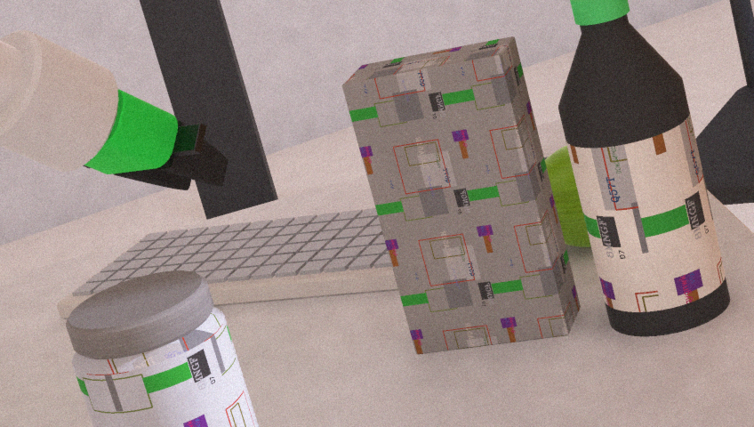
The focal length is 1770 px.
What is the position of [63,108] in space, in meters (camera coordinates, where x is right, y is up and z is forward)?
(-0.182, 0.061, 1.028)

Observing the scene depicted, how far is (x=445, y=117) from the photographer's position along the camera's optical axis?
0.983 metres

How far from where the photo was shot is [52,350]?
122.1 centimetres

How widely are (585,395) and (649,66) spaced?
17.8 centimetres

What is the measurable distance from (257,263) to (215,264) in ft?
0.127

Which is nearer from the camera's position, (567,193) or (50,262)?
(567,193)

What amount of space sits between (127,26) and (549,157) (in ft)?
11.534

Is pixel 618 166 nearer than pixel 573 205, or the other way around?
pixel 618 166

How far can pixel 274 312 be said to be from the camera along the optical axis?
1.177 meters

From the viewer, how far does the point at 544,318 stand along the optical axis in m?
1.010

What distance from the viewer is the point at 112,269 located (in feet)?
4.281

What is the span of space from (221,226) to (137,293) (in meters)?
0.525

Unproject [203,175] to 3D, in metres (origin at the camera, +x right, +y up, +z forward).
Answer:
(-0.109, 0.024, 1.114)

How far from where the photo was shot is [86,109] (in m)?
1.039

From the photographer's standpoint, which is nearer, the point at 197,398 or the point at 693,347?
the point at 197,398

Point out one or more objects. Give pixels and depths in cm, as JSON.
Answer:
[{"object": "bottle", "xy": [639, 179], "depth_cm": 94.8}, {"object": "box", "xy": [463, 197], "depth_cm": 99.7}]

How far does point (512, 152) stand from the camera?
97.9 centimetres

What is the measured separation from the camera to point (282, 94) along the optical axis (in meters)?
4.696
